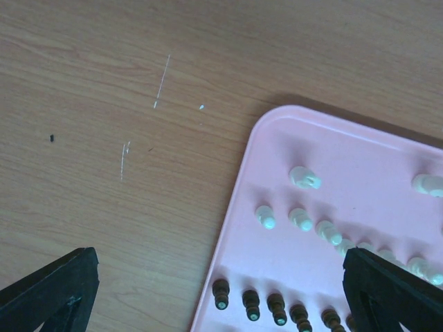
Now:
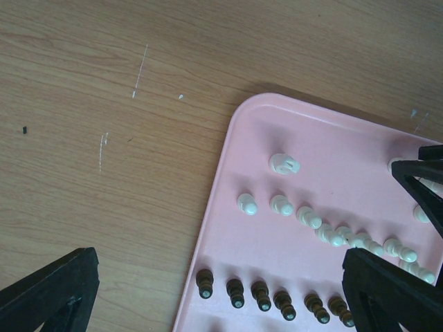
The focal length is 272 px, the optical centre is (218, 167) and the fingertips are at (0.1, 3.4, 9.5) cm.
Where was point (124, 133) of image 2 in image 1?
[145, 142]
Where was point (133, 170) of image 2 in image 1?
[154, 179]
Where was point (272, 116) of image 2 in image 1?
[293, 128]
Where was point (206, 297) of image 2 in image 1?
[222, 308]
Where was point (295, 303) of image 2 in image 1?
[311, 318]
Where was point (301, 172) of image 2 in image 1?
[322, 187]
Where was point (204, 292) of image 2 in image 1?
[220, 303]
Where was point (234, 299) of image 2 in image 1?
[249, 312]
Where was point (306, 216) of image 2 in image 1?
[326, 231]
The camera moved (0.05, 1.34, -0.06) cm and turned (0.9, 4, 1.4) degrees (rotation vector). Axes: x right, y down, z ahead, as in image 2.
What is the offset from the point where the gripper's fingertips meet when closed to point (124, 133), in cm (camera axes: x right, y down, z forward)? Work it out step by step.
In image 1: (145, 142)
Lens distortion: small
Corrected for the turn = (145, 142) rotated by (-0.9, -4, -1.4) degrees = (124, 148)
Shift in y = 148 − 133 = 15 px
Pixels from centre = 148 − 167 = -19 px
Depth = (focal length × move down − pixels from centre × move ahead) ÷ shift = (272 × 1.34 − (-19) × (-0.06)) ÷ 15 = (364.48 − 1.14) ÷ 15 = 363.34 ÷ 15 = 24.2 cm
Right of the camera ≈ -8.5 cm
Down from the camera ≈ -3.1 cm
Offset = (right, down, depth) − fingertips = (-8.5, -3.1, 24.2) − (0.1, 3.4, 9.5) = (-8.6, -6.5, 14.7) cm
Would the fingertips close on that exact spot? no
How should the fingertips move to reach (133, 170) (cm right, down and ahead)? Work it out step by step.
In image 1: (154, 179)
Lens distortion: small
Corrected for the turn = (154, 179) rotated by (-0.9, -4, -1.4) degrees = (134, 185)
Shift in y = 185 − 170 = 15 px
Pixels from centre = 185 − 167 = 18 px
Depth = (focal length × move down − pixels from centre × move ahead) ÷ shift = (272 × 1.34 − 18 × (-0.06)) ÷ 15 = (364.48 − (-1.08)) ÷ 15 = 365.56 ÷ 15 = 24.4 cm
Right of the camera = (x − centre x) × depth ÷ focal length = (133 − 218) × 24.4 ÷ 272 = -7.6 cm
Down from the camera = (y − centre y) × depth ÷ focal length = (170 − 167) × 24.4 ÷ 272 = 0.3 cm
Offset = (right, down, depth) − fingertips = (-7.6, 0.3, 24.4) − (0.1, 3.4, 9.5) = (-7.7, -3.1, 14.9) cm
Would the fingertips close on that exact spot? no
